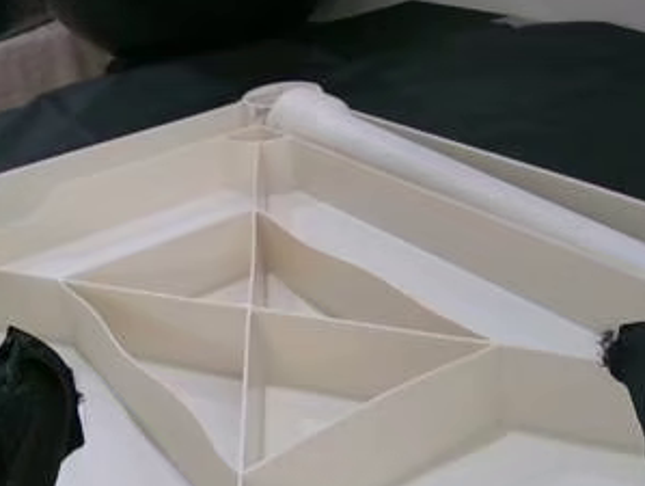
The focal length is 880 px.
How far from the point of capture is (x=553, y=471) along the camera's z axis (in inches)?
11.45

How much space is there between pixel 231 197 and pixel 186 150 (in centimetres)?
4.8

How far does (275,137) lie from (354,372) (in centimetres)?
24.2

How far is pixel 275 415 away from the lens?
0.325m

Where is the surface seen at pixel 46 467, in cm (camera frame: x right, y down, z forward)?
(-3.0, 2.4, 9.2)

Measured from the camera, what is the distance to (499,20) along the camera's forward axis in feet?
2.810

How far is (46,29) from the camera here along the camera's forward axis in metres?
1.131

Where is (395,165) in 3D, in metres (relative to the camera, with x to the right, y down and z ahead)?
(0.038, -0.040, 0.466)

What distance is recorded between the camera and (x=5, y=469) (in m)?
0.080

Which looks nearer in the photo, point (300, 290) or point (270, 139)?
point (300, 290)

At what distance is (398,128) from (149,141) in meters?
0.162

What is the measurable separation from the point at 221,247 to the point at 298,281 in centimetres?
4.5

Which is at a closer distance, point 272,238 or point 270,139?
point 272,238

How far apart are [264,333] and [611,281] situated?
138mm

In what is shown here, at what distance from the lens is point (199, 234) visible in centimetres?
42.7

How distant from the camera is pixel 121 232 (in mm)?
487

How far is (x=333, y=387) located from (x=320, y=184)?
7.63 inches

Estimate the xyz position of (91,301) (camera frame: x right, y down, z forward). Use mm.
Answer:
(-102, 26, 385)

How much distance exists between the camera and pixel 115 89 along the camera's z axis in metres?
0.778

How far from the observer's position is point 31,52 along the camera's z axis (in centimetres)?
110.9
